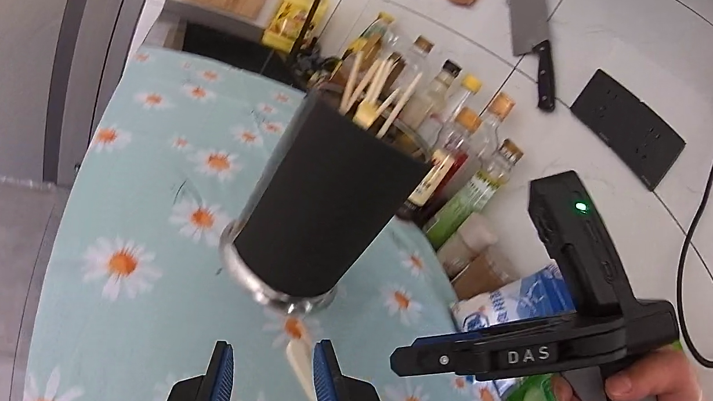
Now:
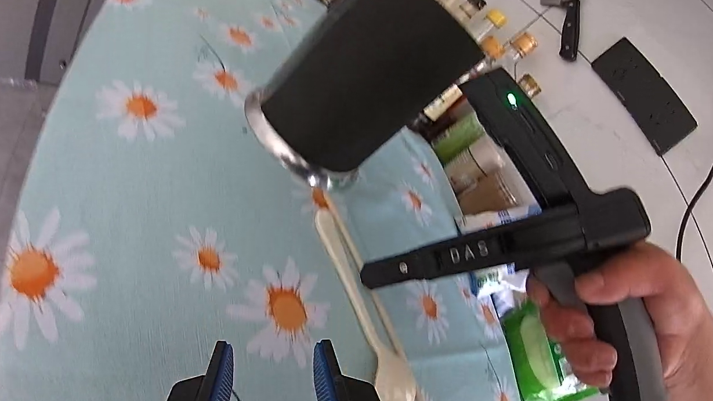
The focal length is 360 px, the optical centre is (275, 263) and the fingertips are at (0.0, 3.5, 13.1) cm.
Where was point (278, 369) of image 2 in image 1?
out of view
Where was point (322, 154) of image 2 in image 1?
[295, 280]
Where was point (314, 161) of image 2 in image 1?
[284, 291]
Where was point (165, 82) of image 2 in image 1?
[144, 232]
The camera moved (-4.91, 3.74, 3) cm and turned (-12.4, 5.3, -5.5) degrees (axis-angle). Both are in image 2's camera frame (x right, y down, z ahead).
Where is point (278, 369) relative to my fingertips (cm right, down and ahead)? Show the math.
Match in image 1: out of view, so can't triangulate
Depth by eye ≈ 18.3 cm
Right of the camera ≈ 0.1 cm
Down from the camera ≈ 5.6 cm
Offset = (right, down, depth) - fingertips = (0.1, 5.6, 18.3) - (0.0, 3.5, 13.1) = (0.1, 2.1, 5.2) cm
Between the fingers? no
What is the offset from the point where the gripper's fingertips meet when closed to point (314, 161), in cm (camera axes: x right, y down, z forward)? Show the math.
Match in image 1: (284, 291)
Lens distortion: small
With the camera's turn undone = (284, 291) rotated by (12.4, -5.3, 5.5) degrees = (252, 212)
Disparity in x = 252 - 314 = -62 px
Pixels from centre = 252 - 275 = -23 px
Depth = (focal length * move right - pixels from centre * move ahead) / disparity = (360 * (-4.91) - (-23) * 3) / (-62) = (-1767.6 - (-69)) / (-62) = -1698.6 / (-62) = 27.4 cm
Right of the camera ≈ 3.0 cm
Down from the camera ≈ -8.0 cm
Offset = (right, down, depth) - fingertips = (3.0, -8.0, 27.4) - (0.0, 3.5, 13.1) = (3.0, -11.5, 14.3) cm
Between the fingers? no
